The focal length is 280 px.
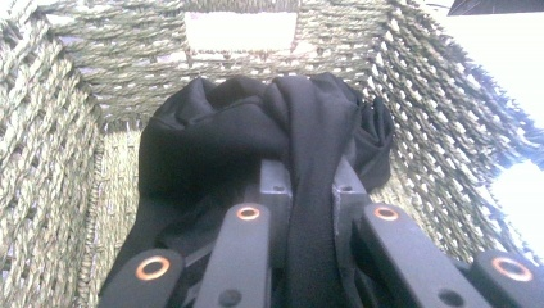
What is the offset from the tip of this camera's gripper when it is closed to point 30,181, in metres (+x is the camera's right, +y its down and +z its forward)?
(-0.129, 0.006, 0.023)

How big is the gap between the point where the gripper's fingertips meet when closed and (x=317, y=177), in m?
0.03

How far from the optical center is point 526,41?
0.43 m

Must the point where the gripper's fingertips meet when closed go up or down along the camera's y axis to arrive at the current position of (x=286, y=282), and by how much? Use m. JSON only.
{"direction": "down", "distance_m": 0.027}

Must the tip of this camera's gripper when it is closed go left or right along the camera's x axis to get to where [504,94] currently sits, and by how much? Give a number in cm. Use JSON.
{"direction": "right", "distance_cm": 11.9}

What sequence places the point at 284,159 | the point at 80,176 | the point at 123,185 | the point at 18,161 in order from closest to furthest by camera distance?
the point at 284,159 → the point at 18,161 → the point at 80,176 → the point at 123,185

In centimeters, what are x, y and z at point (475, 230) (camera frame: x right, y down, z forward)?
(13.5, 5.1, 18.4)

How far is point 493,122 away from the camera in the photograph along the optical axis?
16.1 cm

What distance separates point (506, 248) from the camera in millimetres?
165

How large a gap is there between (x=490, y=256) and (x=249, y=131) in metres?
0.08

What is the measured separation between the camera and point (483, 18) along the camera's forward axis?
50.6cm

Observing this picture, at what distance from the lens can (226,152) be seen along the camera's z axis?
10.8 cm

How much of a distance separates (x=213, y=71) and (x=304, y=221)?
0.597 ft

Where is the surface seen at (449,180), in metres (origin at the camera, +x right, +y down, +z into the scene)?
(0.127, 0.019, 0.198)

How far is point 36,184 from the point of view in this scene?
0.14 meters

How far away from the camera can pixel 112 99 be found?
0.23 meters

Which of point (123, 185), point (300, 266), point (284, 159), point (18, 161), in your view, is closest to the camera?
point (300, 266)

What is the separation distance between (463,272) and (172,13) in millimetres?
205

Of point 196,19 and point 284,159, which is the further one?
point 196,19

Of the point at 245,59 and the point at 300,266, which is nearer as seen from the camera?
the point at 300,266

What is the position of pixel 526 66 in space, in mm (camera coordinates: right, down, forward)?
(360, -125, 392)

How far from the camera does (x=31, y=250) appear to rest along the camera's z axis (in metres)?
0.13

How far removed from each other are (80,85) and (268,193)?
197 millimetres

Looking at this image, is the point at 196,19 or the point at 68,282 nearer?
the point at 68,282

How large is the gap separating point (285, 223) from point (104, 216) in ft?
0.58

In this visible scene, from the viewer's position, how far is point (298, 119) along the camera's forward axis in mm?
96

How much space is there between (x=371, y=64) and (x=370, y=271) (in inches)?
9.31
